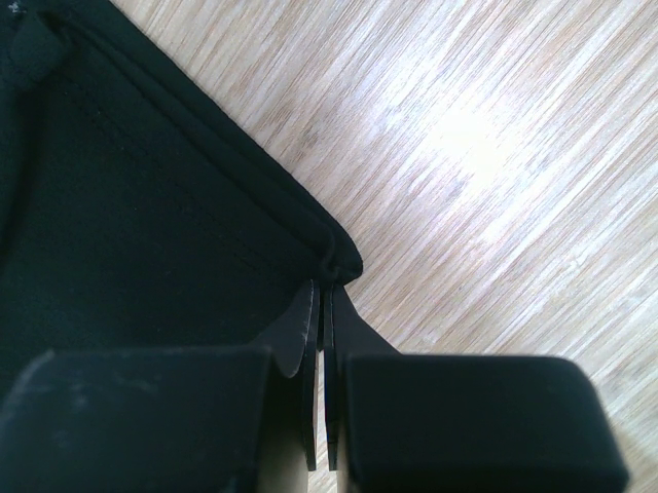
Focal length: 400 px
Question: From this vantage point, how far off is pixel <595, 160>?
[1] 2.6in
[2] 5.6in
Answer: 2

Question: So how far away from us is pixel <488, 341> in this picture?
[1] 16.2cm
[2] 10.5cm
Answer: 1

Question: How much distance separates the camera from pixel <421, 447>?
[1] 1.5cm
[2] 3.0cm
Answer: 2

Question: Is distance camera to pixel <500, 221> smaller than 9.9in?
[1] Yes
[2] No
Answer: 1

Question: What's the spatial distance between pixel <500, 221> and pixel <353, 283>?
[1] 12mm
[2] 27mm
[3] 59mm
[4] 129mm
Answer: 3

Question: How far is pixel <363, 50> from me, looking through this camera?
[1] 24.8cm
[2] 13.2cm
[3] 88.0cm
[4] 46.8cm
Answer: 2

